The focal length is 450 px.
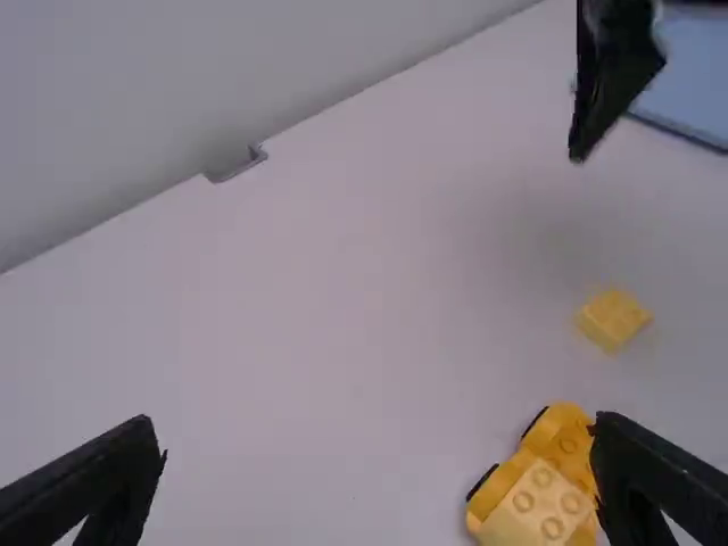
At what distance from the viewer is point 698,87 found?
50.0 centimetres

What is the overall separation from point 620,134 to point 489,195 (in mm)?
171

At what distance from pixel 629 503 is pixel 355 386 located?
0.230 meters

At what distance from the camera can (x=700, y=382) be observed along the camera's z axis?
0.288 meters

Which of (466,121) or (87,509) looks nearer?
(87,509)

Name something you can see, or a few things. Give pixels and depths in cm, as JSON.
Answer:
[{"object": "pale yellow block", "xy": [535, 510], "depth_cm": 21.4}]

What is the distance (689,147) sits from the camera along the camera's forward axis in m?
0.437

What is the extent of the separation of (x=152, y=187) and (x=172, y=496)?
318 mm

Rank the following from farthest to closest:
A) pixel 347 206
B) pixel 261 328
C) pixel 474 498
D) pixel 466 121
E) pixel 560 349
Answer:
pixel 466 121 → pixel 347 206 → pixel 261 328 → pixel 560 349 → pixel 474 498

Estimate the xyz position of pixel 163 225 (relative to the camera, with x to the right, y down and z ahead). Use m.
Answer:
(-0.198, -0.049, 0.416)

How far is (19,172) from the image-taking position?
0.377 metres

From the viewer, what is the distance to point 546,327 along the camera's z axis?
0.322 m

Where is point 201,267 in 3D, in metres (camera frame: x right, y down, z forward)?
(-0.147, -0.008, 0.379)

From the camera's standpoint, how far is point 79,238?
41.4 centimetres

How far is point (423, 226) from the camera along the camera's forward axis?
392mm

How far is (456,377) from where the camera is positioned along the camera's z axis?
30.1 cm

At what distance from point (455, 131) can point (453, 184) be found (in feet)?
0.293

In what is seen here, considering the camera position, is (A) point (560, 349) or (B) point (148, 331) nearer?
(A) point (560, 349)
